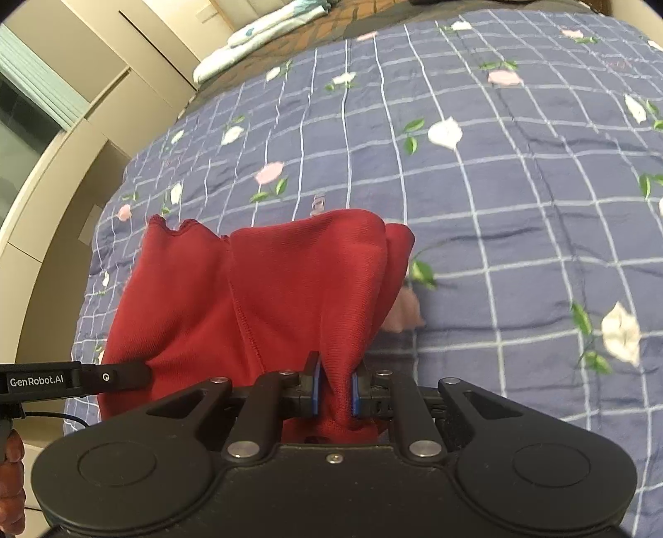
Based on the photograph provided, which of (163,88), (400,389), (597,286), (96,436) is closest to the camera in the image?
(96,436)

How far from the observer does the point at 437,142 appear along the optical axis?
31.8cm

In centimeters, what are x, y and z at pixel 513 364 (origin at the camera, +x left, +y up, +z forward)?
(-13.3, -5.9, 20.0)

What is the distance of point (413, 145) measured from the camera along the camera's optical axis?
13.12 inches

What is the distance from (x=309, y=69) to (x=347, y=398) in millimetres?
632

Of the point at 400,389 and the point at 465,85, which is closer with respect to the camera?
the point at 400,389

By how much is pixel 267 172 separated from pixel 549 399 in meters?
0.443

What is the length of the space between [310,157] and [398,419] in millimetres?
399

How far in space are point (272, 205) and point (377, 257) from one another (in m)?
0.297

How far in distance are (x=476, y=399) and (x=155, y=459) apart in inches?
3.24

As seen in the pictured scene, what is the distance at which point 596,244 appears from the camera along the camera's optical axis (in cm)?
19.8

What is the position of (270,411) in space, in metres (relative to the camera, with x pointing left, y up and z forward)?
(0.017, -0.032, 0.074)

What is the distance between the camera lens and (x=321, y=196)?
367 mm

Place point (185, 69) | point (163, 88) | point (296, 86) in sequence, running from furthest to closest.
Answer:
point (185, 69), point (163, 88), point (296, 86)

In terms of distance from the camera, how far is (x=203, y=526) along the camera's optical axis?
34 millimetres

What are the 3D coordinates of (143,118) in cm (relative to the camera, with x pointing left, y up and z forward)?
(99.4, 87.0, 121.0)

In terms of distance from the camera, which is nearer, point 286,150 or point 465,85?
point 465,85

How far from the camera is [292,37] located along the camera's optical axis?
826mm

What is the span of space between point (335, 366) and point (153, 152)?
34.26 inches

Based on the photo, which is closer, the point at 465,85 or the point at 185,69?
the point at 465,85

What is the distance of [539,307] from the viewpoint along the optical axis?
20.6 cm

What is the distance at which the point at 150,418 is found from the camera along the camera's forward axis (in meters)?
0.061

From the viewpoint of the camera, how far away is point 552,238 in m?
0.221
